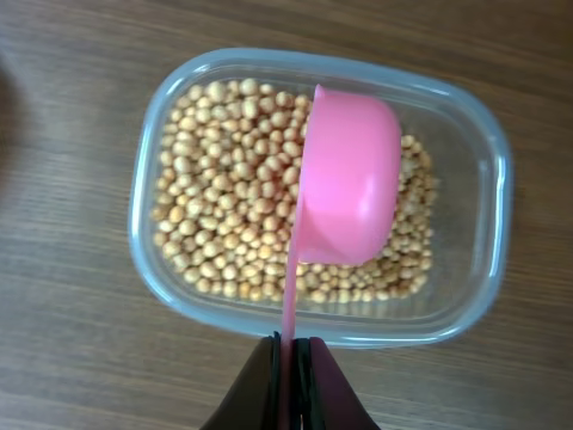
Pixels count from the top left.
> distance from camera to point (523,88), in centimeters? A rough figure will do.
25
> Depth to point (507,69), please. In centimeters, please. A rough figure will do.
25
> What's the 3D distance point (86,38) to point (390,32), in centimeters? A rough figure will do.
18
> Find the distance between point (476,93) and the camera. In centimeters, please. A rough figure will do.
25
> distance point (507,69) and point (476,93)
In centimeters, please. A rough figure will do.
3
> Can you tell how far point (86,38) is from the camera, in centimeters? A rough figure will do.
23
> How far does the camera sit from point (571,141), in centimeters? A rough figure will do.
25
